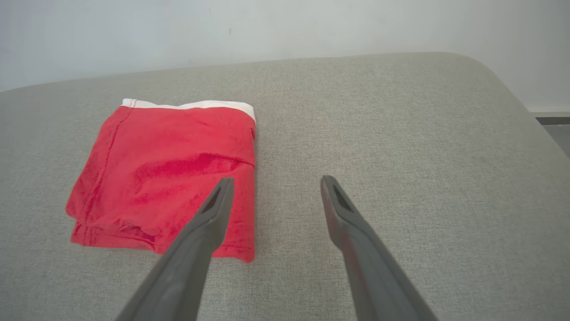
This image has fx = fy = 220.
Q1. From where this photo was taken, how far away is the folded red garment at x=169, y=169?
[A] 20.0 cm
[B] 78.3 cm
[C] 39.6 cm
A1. A

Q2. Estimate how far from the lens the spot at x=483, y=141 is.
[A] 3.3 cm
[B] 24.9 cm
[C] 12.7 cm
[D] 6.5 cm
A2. B

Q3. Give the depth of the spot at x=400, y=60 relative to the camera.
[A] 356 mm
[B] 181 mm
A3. A

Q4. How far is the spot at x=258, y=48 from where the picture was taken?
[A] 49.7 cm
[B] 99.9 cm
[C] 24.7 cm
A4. A

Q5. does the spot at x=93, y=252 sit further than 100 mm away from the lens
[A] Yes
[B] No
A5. A

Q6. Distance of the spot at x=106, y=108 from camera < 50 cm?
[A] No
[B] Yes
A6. B

